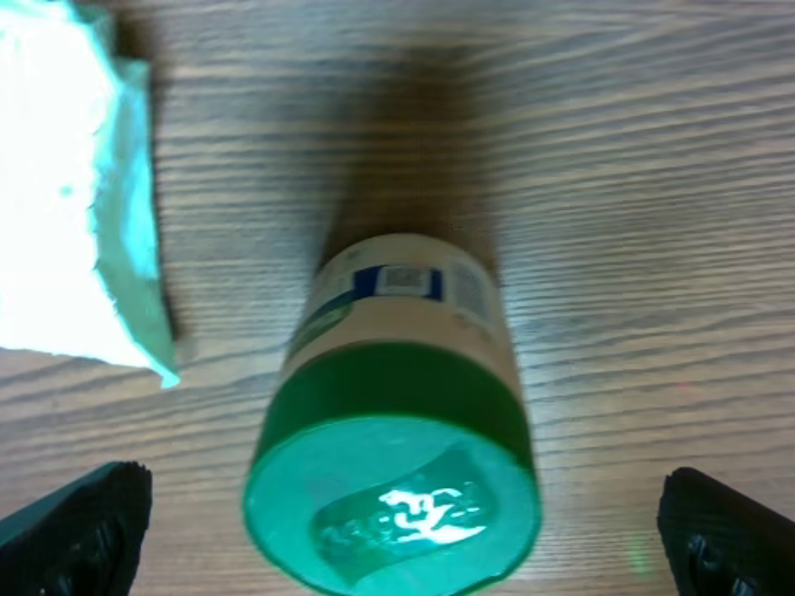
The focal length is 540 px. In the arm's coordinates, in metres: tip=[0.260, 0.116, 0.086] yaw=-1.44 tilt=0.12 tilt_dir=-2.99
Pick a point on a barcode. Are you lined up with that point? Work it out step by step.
Barcode: pixel (401, 278)
Where the gripper would land: (405, 449)
Offset right in the image ≈ -0.002 m
Offset up in the image ≈ 0.009 m
Image right, in the arm's axes = (cos(yaw), sin(yaw)) = (cos(-1.44), sin(-1.44)) = (0.130, -0.991)
Image up, in the arm's axes = (-sin(yaw), cos(yaw)) = (0.991, 0.130)
Move = offset right * image right + offset up * image up = -0.002 * (0.130, -0.991) + 0.009 * (0.991, 0.130) = (0.009, 0.003) m
Target = tip + move = (0.260, 0.116) + (0.009, 0.003) = (0.269, 0.119) m
Length of the move = sqrt(0.009^2 + 0.003^2) = 0.009 m
Lined up (within 0.02 m)? 0.009 < 0.02, so yes
